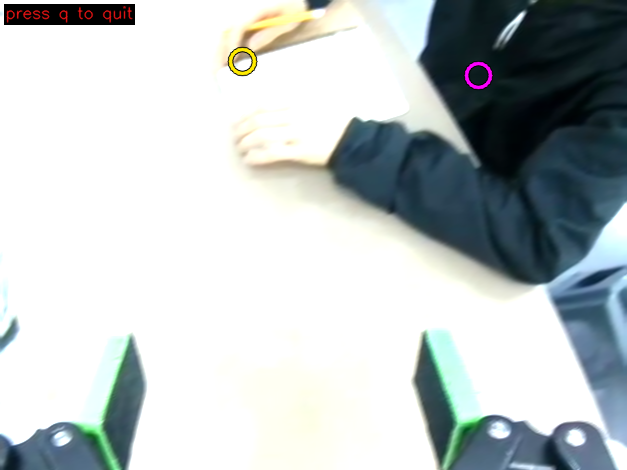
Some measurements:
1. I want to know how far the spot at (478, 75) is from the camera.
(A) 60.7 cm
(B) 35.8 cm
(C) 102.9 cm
A
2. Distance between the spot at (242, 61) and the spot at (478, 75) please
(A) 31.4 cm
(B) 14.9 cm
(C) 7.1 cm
A
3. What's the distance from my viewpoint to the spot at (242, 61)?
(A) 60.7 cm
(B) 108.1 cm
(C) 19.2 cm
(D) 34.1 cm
A
